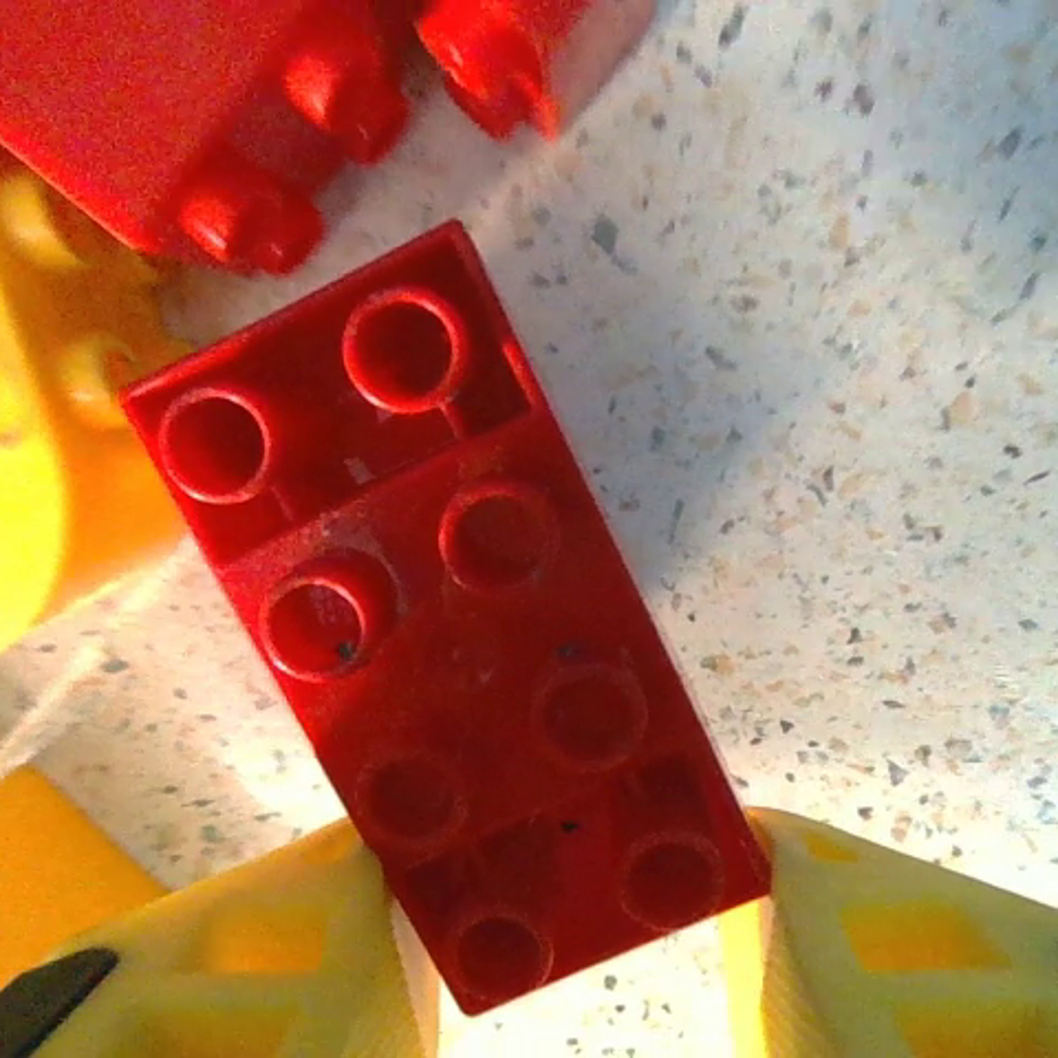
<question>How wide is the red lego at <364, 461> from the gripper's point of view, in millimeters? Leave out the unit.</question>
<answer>31</answer>
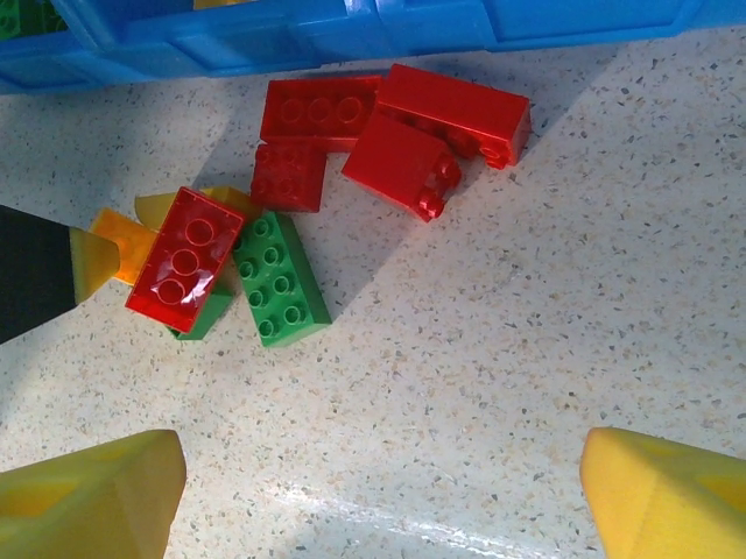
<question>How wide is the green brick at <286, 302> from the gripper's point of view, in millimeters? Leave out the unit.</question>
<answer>34</answer>
